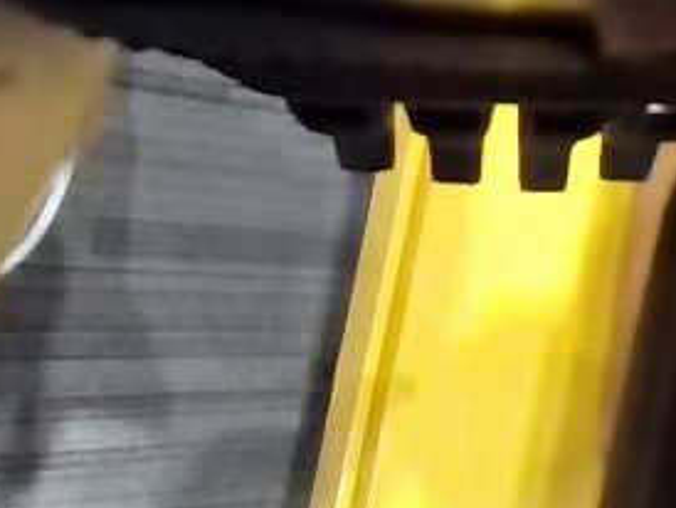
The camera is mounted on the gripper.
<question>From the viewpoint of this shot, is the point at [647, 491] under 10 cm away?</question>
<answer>Yes.</answer>
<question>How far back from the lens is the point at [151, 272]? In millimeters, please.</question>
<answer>666 mm.</answer>
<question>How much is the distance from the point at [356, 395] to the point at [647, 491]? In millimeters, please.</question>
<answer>449 mm.</answer>
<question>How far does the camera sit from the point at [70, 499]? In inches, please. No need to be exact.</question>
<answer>28 in.</answer>
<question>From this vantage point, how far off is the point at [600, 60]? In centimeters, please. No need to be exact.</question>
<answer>6 cm.</answer>
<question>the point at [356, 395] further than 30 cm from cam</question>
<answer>Yes.</answer>
